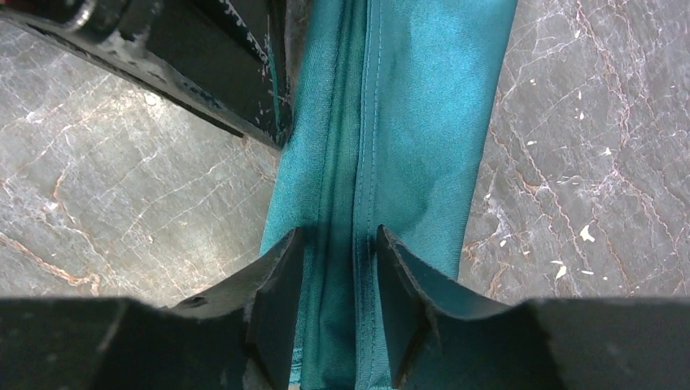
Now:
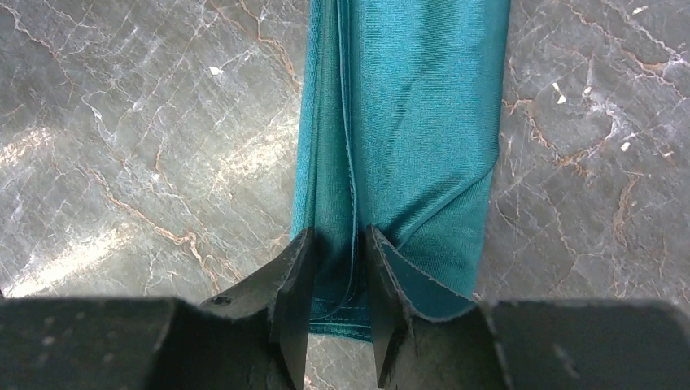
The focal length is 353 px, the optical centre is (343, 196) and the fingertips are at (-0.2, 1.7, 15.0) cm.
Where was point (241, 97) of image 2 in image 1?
[179, 136]
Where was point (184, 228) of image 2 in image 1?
[84, 268]
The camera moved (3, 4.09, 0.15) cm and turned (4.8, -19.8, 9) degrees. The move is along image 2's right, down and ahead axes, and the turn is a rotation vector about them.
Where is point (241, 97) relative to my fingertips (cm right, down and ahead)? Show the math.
In image 1: (179, 136)
Lens distortion: small
Without the rotation = (179, 136) rotated by (-4.8, 19.8, -9) degrees = (307, 185)
Disparity in y = 185 − 97 = 88 px
Pixels from centre = 185 − 196 = -11 px
Depth = (focal length × move down − pixels from centre × move ahead) / disparity = (353 × 4.09 − (-11) × 0.15) / 88 = (1443.77 − (-1.65)) / 88 = 1445.42 / 88 = 16.4 cm
Right of the camera = (x − centre x) × depth / focal length = (241 − 343) × 16.4 / 353 = -4.7 cm
Down from the camera = (y − centre y) × depth / focal length = (97 − 196) × 16.4 / 353 = -4.6 cm
From the fingertips = (right, down, depth) − fingertips = (-4.7, -4.6, 16.4) − (-0.2, 1.7, 15.0) = (-4.5, -6.3, 1.4) cm
If I closed now, would that point be between the fingertips? no
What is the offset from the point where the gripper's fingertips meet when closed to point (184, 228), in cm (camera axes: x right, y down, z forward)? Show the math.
In image 1: (84, 268)
Lens distortion: small
Without the rotation = (84, 268) rotated by (-4.8, 19.8, -9) degrees = (249, 311)
Disparity in y = 311 − 228 = 83 px
Pixels from centre = 311 − 196 = 115 px
Depth = (focal length × move down − pixels from centre × move ahead) / disparity = (353 × 4.09 − 115 × 0.15) / 83 = (1443.77 − 17.25) / 83 = 1426.52 / 83 = 17.2 cm
Right of the camera = (x − centre x) × depth / focal length = (184 − 343) × 17.2 / 353 = -7.7 cm
Down from the camera = (y − centre y) × depth / focal length = (228 − 196) × 17.2 / 353 = 1.6 cm
From the fingertips = (right, down, depth) − fingertips = (-7.7, 1.6, 17.2) − (-0.2, 1.7, 15.0) = (-7.5, -0.1, 2.2) cm
If I closed now, would that point be between the fingertips? no
